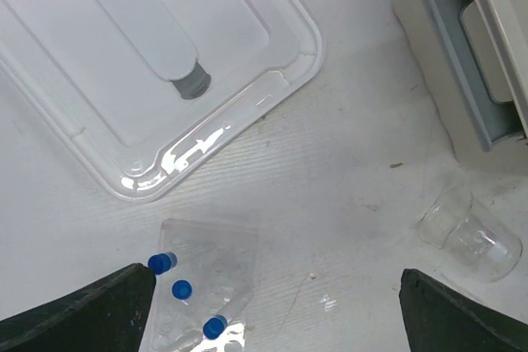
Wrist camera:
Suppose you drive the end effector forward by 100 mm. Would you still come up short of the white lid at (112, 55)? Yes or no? yes
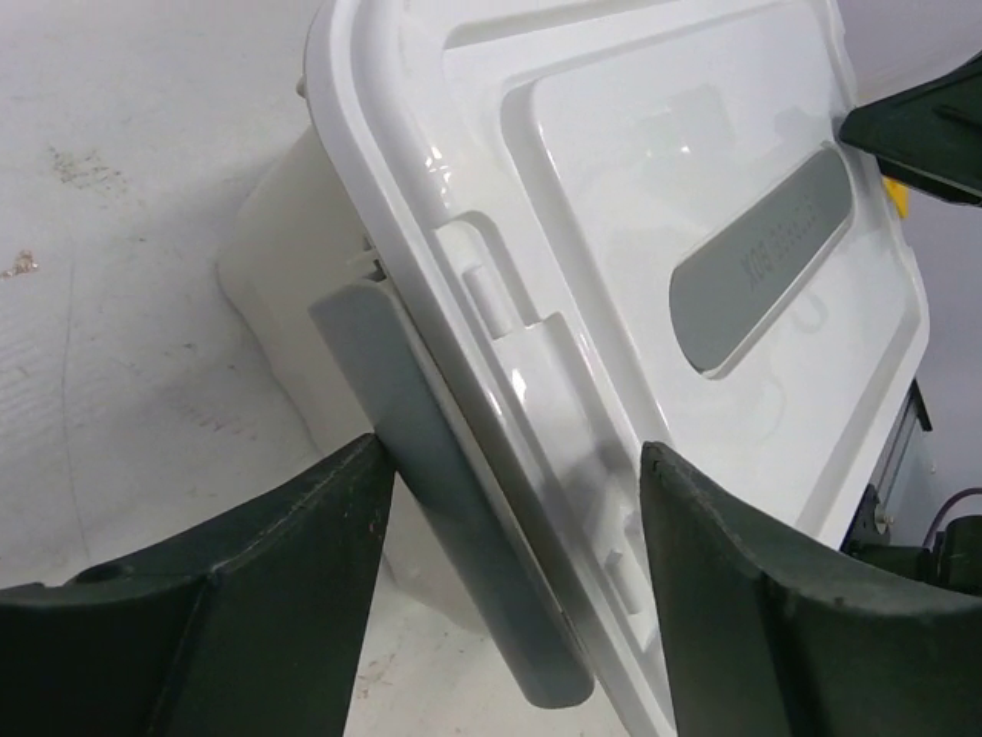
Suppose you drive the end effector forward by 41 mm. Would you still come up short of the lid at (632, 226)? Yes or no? yes
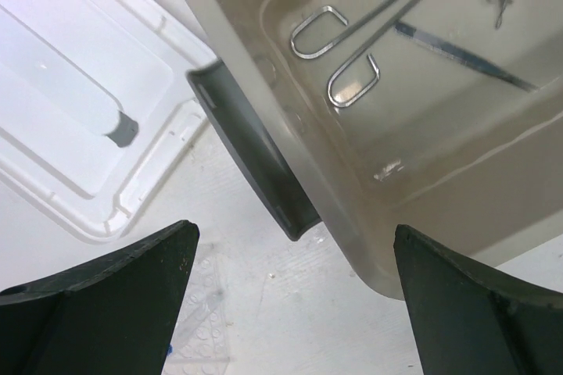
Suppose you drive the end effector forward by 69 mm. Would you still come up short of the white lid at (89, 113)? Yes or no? yes
